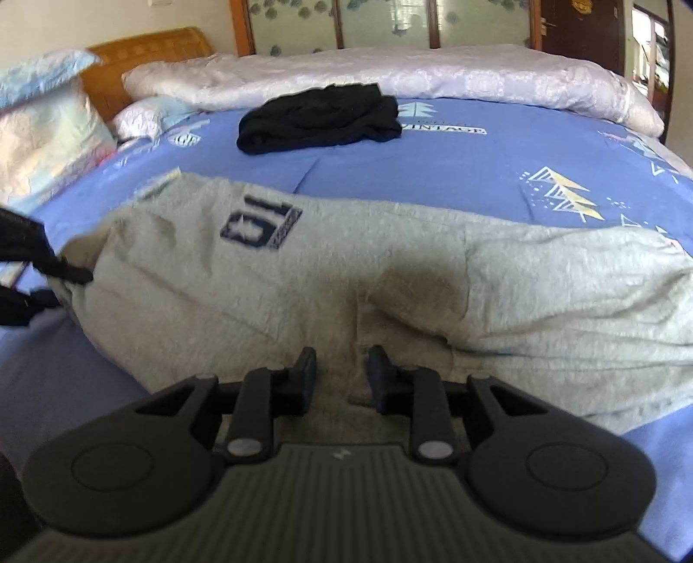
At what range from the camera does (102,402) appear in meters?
0.150

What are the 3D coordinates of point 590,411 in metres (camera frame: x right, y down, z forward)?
(0.126, 0.067, 0.117)

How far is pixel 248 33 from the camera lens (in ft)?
5.447

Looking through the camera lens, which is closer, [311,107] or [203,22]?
[311,107]

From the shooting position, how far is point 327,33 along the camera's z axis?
163.2cm

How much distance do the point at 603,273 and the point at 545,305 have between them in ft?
0.208

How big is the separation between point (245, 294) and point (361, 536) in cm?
17.0

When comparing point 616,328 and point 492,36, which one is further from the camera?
point 492,36

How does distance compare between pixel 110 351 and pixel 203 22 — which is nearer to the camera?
pixel 110 351

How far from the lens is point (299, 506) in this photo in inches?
1.66

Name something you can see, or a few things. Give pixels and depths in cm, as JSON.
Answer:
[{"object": "black garment", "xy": [321, 119], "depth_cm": 43.6}, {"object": "white quilt", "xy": [390, 74], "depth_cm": 66.9}, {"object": "grey pants", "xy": [433, 269], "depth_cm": 19.7}, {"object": "wooden headboard", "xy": [151, 48], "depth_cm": 98.4}, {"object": "bedsheet", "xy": [477, 165], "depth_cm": 36.0}]

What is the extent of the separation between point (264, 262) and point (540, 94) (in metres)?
0.781

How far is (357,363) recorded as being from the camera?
5.67 inches

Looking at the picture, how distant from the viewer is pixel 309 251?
0.221m

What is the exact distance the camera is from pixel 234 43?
1.663 meters

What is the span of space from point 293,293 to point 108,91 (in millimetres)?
1264

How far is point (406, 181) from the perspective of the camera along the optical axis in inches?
13.11

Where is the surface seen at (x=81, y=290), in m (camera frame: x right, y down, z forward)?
(-0.196, 0.009, 0.185)
